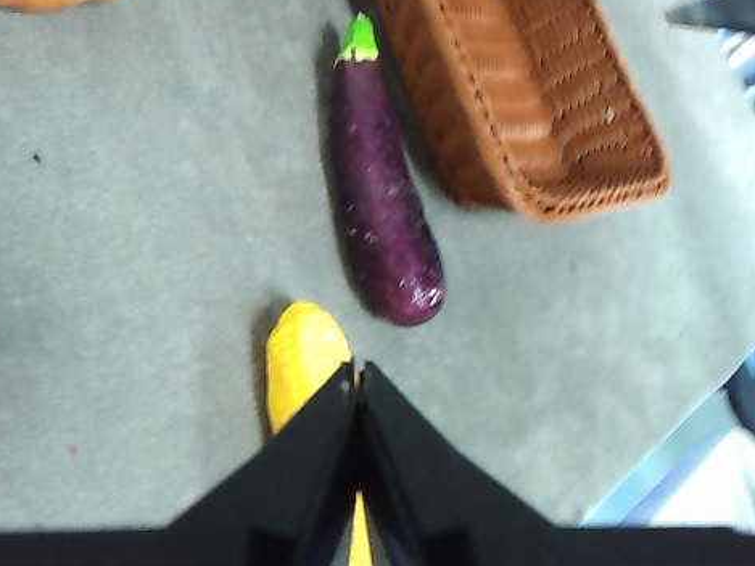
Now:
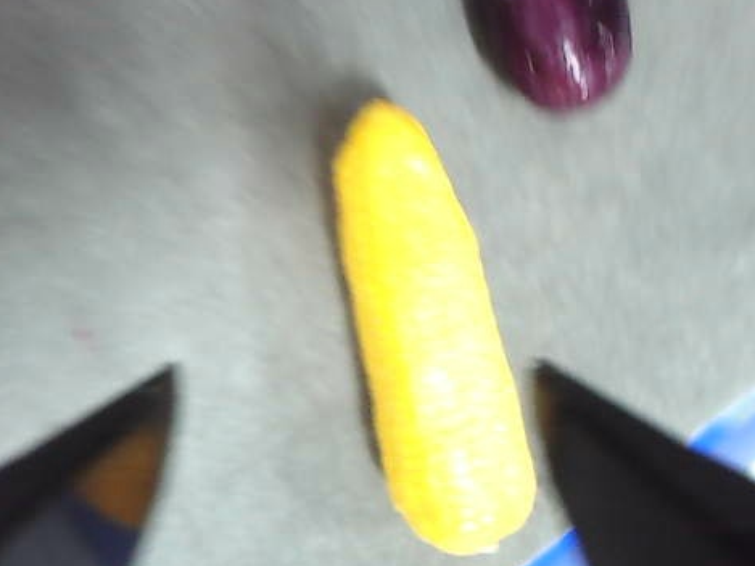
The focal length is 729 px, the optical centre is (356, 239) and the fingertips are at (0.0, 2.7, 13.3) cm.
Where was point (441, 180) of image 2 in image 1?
[345, 347]
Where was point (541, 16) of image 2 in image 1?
[398, 260]
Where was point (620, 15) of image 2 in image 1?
[440, 267]
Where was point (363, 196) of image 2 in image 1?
[293, 351]
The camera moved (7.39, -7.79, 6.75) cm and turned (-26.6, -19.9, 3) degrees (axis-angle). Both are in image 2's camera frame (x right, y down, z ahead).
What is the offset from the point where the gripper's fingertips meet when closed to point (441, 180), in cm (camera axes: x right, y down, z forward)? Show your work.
In image 1: (345, 347)
Lens distortion: small
Without the rotation = (345, 347) rotated by (26.6, 19.9, -3) degrees = (614, -15)
Shift in y = -15 - 180 = -195 px
Pixels from centre = -15 - 239 = -254 px
Depth = (focal length * move down - pixels from centre * move ahead) / shift = (729 * (-7.79) - (-254) * 6.75) / (-195) = (-5678.91 - (-1714.5)) / (-195) = -3964.41 / (-195) = 20.3 cm
Right of the camera = (x - centre x) * depth / focal length = (441 - 356) * 20.3 / 729 = 2.4 cm
Down from the camera = (y - centre y) * depth / focal length = (180 - 239) * 20.3 / 729 = -1.6 cm
Offset = (right, down, depth) - fingertips = (2.4, -1.6, 20.3) - (0.0, 2.7, 13.3) = (2.4, -4.3, 7.0) cm
Would closing now pinch that exact spot? no
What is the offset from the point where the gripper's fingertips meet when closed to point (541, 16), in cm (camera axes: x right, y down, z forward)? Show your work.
In image 1: (398, 260)
Lens distortion: small
Without the rotation = (398, 260) rotated by (26.6, 19.9, -3) degrees = (685, -130)
Shift in y = -130 - 16 = -146 px
Pixels from centre = -130 - 239 = -369 px
Depth = (focal length * move down - pixels from centre * move ahead) / shift = (729 * (-7.79) - (-369) * 6.75) / (-146) = (-5678.91 - (-2490.75)) / (-146) = -3188.16 / (-146) = 21.8 cm
Right of the camera = (x - centre x) * depth / focal length = (541 - 356) * 21.8 / 729 = 5.5 cm
Down from the camera = (y - centre y) * depth / focal length = (16 - 239) * 21.8 / 729 = -6.7 cm
Offset = (right, down, depth) - fingertips = (5.5, -6.7, 21.8) - (0.0, 2.7, 13.3) = (5.5, -9.4, 8.5) cm
Would closing now pinch that exact spot? no
